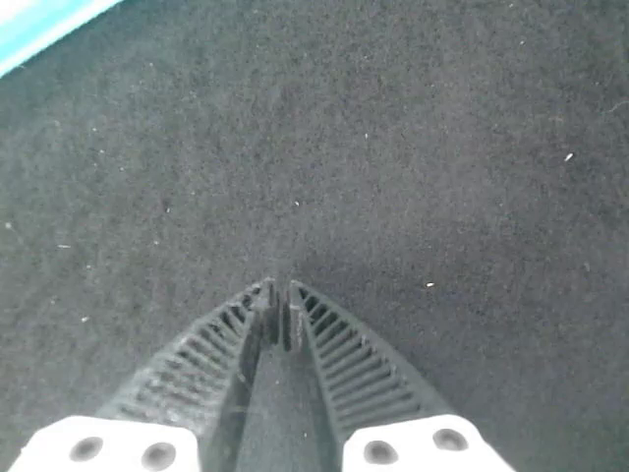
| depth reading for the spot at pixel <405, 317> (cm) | 13.6 |
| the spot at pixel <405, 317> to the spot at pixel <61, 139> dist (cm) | 12.2 |
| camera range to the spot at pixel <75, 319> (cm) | 13.8 |
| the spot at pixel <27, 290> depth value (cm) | 13.9 |
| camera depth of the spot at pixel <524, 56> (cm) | 14.0 |
